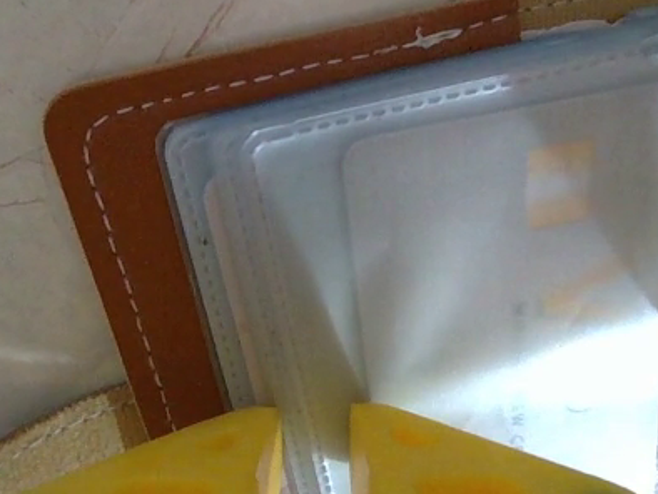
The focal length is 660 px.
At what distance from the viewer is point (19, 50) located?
0.07 meters

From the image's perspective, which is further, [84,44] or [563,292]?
[563,292]

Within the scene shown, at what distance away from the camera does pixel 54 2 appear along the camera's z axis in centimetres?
6.7

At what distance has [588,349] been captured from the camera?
0.10 meters

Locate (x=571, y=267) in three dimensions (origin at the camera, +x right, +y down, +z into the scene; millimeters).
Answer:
(32, 3, 89)

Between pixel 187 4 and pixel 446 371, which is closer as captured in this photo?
pixel 187 4

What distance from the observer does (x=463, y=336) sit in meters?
0.09

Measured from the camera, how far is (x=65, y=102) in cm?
6.9

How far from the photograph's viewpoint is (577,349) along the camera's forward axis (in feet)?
0.32

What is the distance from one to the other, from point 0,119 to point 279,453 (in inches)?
2.13

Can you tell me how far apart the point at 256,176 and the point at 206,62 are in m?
0.01

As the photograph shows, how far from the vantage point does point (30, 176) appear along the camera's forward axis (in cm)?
7.5

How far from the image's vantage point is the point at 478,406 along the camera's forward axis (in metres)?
0.10

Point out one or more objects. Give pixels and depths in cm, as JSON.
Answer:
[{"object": "pale credit card", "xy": [516, 271], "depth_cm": 8.8}]

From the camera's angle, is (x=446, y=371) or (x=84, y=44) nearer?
(x=84, y=44)

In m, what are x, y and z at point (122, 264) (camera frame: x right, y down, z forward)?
(-0.025, 0.002, 0.079)

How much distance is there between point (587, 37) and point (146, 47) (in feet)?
0.17
